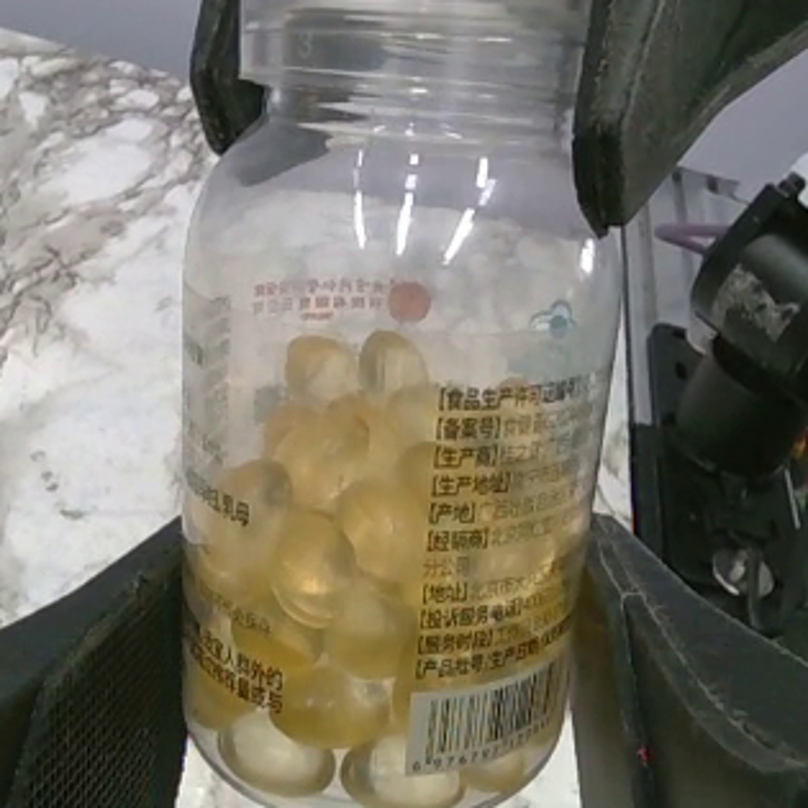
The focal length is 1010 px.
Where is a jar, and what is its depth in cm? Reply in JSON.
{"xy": [401, 316], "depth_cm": 9.7}
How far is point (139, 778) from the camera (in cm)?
10.9
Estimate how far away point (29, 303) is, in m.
0.503
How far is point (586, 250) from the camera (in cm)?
10.5
